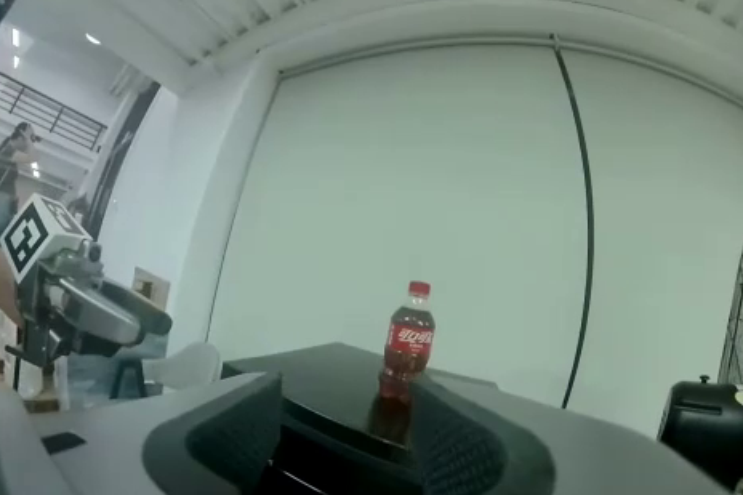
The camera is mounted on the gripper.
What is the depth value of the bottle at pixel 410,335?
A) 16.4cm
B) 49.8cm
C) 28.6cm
C

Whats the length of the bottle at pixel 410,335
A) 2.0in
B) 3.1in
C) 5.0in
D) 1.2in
C

